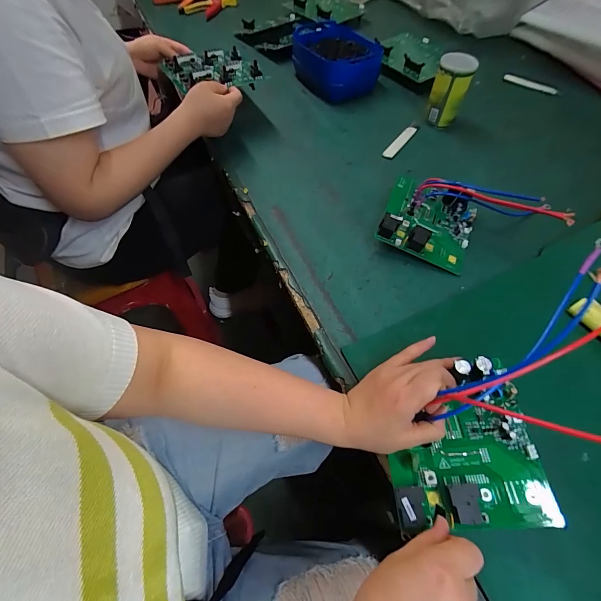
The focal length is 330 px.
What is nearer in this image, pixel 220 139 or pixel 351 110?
pixel 220 139

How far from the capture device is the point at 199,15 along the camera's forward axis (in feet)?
3.26

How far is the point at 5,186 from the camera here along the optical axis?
547 mm

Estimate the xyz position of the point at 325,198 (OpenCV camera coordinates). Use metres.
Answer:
(0.043, -0.177, 0.577)

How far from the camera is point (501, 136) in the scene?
63.7 centimetres

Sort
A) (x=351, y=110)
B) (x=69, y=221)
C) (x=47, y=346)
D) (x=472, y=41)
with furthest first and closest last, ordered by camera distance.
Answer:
(x=472, y=41), (x=351, y=110), (x=69, y=221), (x=47, y=346)

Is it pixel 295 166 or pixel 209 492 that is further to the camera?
pixel 295 166

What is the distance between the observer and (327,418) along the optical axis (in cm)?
33.6

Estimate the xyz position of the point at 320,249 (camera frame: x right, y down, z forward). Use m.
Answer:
(0.031, -0.080, 0.519)

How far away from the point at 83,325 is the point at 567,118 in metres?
0.93

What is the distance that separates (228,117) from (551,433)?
646 millimetres

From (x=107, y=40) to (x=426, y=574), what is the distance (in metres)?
0.77

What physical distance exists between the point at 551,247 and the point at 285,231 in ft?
1.36

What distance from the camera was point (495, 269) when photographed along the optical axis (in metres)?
0.50

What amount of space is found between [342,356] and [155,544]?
26.7cm

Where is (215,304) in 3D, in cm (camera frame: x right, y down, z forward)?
(-26.0, 1.3, 101.2)

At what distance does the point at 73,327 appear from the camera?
0.24m

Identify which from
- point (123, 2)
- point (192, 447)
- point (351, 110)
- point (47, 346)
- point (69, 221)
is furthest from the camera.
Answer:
point (123, 2)

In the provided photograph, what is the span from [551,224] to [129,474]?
655 millimetres

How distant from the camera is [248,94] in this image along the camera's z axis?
0.73 m

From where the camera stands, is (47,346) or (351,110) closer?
(47,346)

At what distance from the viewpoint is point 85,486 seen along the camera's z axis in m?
0.19

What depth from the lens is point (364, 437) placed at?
1.097 ft
